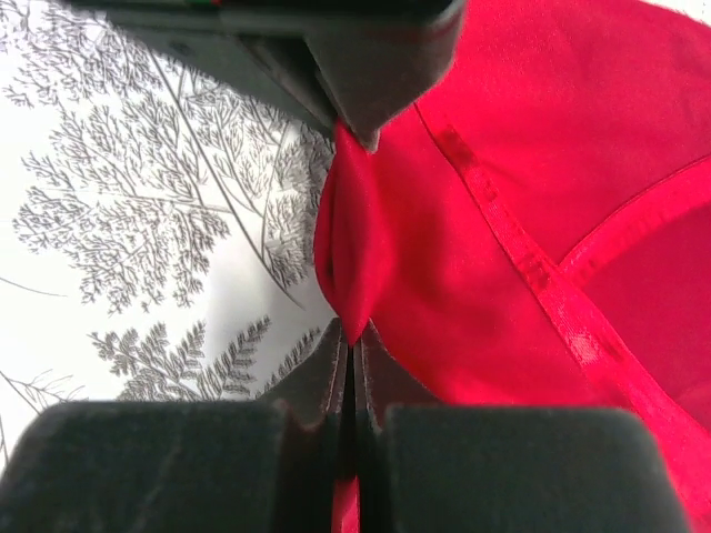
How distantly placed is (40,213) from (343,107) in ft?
0.310

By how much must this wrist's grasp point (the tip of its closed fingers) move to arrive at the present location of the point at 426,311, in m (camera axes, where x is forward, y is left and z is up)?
(0.009, -0.027, 0.005)

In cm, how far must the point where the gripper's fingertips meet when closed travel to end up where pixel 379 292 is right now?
1.5

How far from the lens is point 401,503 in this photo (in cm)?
3.0

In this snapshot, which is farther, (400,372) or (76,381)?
(76,381)

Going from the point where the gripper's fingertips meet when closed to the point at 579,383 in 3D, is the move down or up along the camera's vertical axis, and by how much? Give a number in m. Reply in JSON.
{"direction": "down", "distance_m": 0.026}

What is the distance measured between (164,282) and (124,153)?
0.131 feet

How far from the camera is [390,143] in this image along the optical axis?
0.145m

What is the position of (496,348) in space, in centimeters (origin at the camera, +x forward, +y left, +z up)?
(16.5, -5.3, -2.9)

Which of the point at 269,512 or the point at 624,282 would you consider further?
the point at 624,282

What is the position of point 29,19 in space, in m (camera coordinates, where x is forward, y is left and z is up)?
(0.115, 0.087, 0.067)

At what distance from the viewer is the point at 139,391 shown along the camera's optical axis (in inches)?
5.50

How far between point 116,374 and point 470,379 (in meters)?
0.123

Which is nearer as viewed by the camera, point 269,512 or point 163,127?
point 269,512

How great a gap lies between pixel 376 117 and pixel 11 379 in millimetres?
130

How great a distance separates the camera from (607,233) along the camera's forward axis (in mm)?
174

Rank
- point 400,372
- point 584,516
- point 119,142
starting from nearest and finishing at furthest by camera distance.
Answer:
point 584,516, point 400,372, point 119,142

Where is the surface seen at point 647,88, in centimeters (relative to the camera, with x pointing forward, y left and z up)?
(16.5, -11.1, 7.0)

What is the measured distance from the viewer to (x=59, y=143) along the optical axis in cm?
12.2

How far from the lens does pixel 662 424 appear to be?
187 mm

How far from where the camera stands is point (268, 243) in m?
0.142

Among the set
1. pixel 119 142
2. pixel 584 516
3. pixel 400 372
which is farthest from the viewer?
pixel 119 142

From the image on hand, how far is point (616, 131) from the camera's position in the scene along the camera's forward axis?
0.166m

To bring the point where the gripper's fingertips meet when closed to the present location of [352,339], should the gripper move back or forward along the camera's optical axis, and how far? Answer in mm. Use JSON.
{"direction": "back", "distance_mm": 28}

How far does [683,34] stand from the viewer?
0.164 m

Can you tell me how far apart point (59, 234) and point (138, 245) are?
0.021 meters
